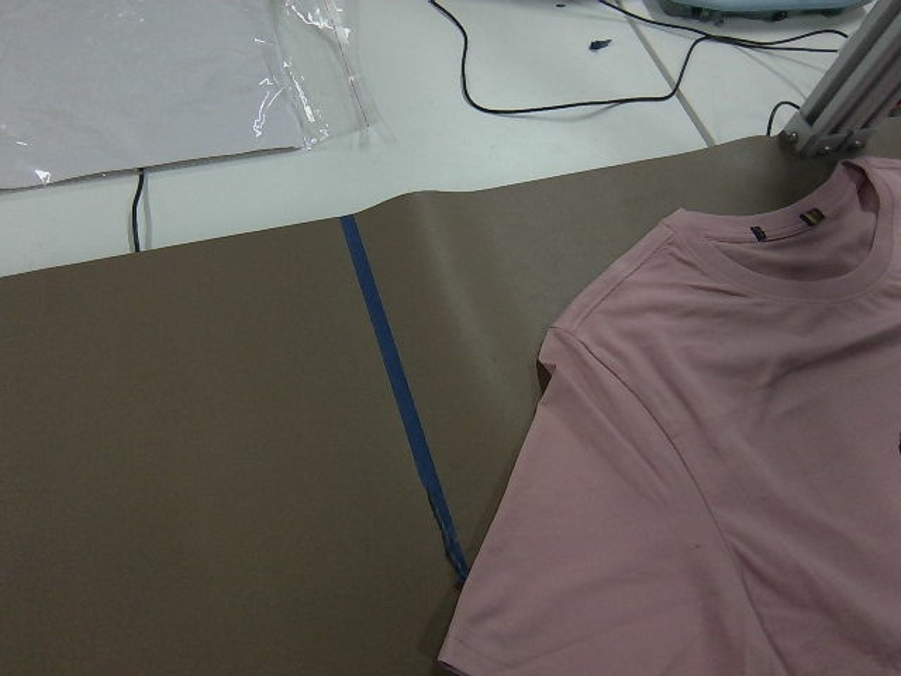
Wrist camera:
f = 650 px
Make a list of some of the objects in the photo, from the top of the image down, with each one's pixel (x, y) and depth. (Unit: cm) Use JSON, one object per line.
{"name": "clear plastic bag", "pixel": [90, 86], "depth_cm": 61.9}
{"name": "pink t-shirt", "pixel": [706, 479], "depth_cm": 39.3}

